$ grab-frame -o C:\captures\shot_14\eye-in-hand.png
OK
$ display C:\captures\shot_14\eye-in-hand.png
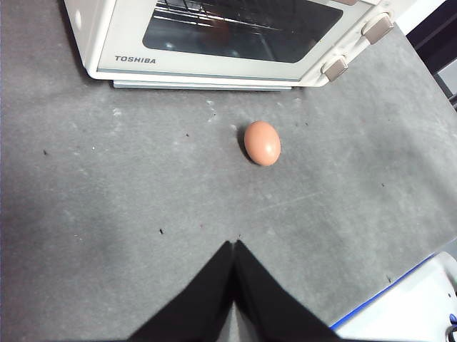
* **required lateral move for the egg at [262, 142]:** right
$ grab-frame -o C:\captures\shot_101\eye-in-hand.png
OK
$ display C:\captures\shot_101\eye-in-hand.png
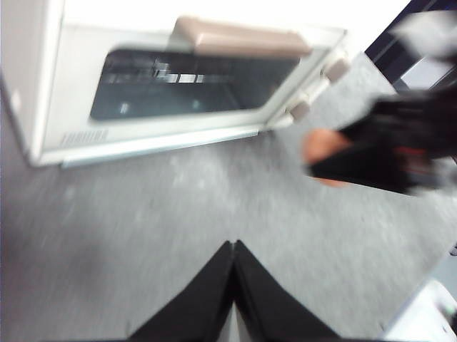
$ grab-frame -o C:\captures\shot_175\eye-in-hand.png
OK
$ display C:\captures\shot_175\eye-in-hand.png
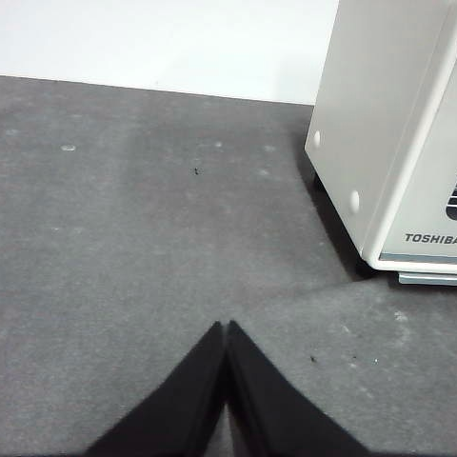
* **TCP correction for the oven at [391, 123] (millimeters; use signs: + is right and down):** [105, -37]
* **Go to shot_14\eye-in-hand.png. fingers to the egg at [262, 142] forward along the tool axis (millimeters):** 277
